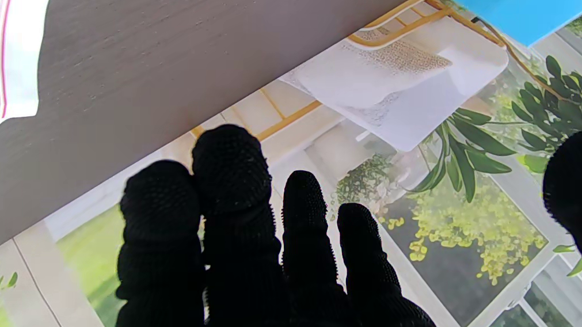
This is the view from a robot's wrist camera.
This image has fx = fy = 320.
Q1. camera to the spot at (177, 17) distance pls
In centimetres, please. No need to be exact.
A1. 23

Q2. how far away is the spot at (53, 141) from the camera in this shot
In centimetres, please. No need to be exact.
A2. 27

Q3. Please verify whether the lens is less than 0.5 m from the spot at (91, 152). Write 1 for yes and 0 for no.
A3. 1

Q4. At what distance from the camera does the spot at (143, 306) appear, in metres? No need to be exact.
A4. 0.09

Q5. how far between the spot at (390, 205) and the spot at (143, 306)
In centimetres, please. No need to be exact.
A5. 38

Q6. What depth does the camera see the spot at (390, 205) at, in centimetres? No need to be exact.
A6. 43

